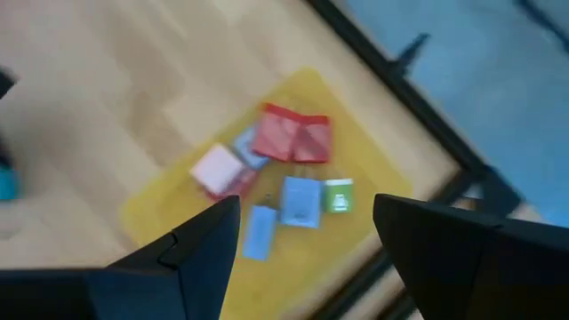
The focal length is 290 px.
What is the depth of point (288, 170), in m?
0.36
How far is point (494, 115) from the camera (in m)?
1.28
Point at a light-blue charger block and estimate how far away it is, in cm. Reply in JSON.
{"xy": [261, 225], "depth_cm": 31.6}
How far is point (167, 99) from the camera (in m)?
0.37
